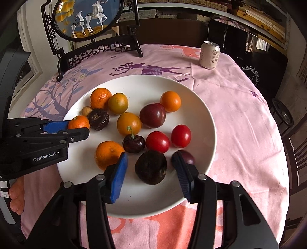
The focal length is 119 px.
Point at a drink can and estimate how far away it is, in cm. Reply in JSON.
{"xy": [210, 55], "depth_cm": 28.9}
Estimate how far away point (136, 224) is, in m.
0.11
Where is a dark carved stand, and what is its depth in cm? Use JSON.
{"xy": [100, 48], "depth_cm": 39.4}
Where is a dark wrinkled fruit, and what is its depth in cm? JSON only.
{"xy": [150, 167], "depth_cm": 11.1}
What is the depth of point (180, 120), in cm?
19.5
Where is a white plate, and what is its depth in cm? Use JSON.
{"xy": [144, 84], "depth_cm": 24.0}
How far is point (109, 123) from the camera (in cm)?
20.0
